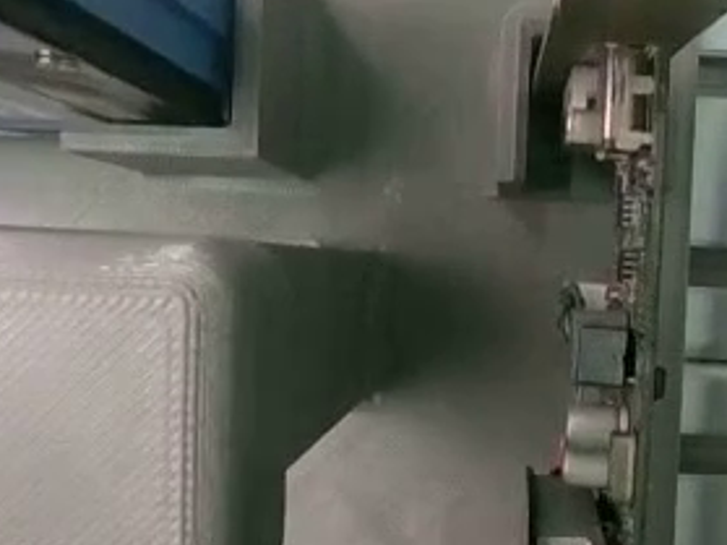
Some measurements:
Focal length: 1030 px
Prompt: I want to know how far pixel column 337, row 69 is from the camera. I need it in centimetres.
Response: 21.3cm

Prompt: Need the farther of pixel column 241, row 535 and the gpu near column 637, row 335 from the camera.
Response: The gpu near column 637, row 335

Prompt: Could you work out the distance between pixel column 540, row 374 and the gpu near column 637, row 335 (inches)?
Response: 3.1in

